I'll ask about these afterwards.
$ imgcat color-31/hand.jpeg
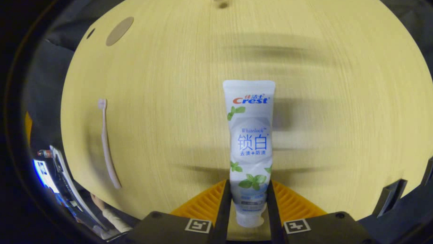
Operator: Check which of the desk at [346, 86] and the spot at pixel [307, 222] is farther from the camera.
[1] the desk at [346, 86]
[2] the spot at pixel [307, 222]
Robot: 1
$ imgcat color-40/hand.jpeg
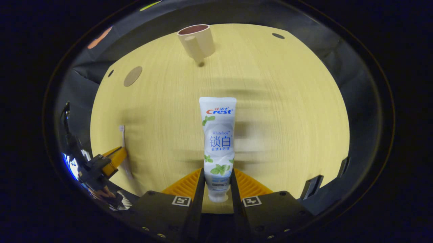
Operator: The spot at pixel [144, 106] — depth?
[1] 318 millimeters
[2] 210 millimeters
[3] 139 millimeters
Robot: 2
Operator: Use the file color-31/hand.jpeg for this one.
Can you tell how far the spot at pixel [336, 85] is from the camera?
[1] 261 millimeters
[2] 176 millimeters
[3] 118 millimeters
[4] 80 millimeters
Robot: 3
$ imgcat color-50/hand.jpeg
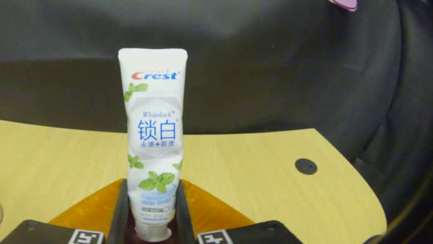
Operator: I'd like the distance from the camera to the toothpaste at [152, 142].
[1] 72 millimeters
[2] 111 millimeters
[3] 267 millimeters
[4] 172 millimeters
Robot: 2
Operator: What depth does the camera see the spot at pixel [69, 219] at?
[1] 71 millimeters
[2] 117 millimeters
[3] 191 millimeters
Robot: 1
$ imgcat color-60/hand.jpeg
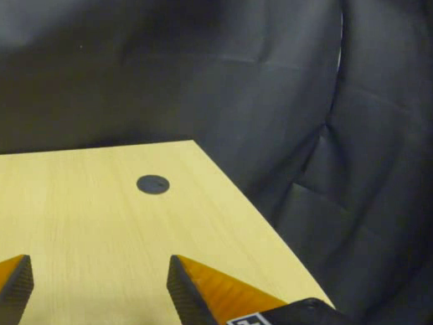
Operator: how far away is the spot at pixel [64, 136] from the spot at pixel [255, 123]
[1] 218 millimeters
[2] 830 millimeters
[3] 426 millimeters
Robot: 3
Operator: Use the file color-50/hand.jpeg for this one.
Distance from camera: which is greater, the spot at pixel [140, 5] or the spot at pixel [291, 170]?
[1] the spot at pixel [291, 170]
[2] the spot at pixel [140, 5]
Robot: 1
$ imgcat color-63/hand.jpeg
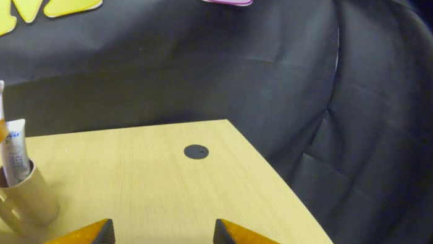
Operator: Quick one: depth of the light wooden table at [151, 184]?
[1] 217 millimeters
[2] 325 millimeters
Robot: 2
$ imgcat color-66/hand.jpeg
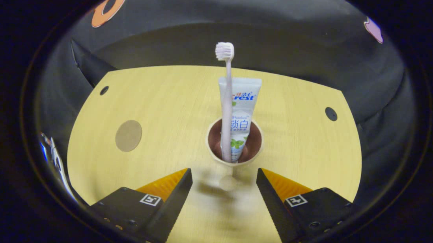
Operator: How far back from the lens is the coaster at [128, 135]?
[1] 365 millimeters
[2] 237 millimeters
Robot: 2
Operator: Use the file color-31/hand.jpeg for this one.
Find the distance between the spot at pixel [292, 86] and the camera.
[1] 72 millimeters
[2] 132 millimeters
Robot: 2
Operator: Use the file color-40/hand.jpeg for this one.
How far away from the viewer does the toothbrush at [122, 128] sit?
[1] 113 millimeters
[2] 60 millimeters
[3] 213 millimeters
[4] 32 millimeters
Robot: 3
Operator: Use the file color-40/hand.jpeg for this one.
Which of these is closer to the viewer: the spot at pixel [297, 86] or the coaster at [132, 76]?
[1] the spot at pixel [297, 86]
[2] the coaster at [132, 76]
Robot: 1
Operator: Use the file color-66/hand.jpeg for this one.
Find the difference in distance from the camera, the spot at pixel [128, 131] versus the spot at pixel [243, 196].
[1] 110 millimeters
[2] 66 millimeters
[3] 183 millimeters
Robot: 2
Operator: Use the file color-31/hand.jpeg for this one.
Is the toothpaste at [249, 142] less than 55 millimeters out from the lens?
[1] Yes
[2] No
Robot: 2
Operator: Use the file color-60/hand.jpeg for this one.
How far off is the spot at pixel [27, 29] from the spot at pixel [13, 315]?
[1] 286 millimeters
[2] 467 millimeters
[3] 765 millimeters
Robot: 2
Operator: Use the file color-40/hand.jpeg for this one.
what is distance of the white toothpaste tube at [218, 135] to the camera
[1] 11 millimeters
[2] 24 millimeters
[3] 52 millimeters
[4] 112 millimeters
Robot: 4
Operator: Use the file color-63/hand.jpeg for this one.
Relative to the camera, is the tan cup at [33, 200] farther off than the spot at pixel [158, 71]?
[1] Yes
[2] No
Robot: 2
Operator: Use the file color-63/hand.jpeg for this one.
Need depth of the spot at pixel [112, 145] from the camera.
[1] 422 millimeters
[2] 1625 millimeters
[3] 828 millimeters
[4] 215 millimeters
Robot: 1
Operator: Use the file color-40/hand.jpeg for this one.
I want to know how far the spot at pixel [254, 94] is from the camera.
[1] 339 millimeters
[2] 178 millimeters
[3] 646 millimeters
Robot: 2
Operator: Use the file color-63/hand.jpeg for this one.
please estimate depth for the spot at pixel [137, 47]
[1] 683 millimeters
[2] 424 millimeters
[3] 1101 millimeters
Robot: 2
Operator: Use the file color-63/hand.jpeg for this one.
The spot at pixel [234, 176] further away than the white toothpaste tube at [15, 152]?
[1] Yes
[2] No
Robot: 1
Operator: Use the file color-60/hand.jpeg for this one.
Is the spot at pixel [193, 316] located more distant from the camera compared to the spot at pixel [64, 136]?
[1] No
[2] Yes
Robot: 1
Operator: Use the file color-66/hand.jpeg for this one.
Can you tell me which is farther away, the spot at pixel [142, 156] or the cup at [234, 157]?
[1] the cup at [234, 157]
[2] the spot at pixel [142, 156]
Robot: 2
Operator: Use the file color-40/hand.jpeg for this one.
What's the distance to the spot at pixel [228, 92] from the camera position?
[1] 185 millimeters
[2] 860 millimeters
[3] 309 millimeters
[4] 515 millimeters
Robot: 1
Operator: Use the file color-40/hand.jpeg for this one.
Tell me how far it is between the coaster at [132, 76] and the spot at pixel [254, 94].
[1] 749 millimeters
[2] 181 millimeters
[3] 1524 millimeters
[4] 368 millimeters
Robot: 4
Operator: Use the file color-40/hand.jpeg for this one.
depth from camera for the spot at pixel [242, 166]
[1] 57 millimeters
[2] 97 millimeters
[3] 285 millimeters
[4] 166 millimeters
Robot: 4
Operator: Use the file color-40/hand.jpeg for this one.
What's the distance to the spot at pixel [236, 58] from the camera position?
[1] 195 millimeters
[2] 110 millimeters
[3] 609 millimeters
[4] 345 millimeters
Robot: 1
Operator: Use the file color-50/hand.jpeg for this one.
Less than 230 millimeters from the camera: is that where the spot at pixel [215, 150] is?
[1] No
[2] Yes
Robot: 1
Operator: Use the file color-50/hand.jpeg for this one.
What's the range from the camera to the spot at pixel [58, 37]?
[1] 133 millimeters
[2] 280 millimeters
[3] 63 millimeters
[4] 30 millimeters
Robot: 2
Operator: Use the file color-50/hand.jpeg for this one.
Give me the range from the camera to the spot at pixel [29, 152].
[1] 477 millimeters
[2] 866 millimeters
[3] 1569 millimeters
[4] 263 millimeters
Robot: 4
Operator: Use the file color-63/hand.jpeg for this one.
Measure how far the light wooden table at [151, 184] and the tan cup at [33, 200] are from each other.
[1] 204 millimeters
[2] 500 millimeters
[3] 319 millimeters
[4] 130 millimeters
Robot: 1
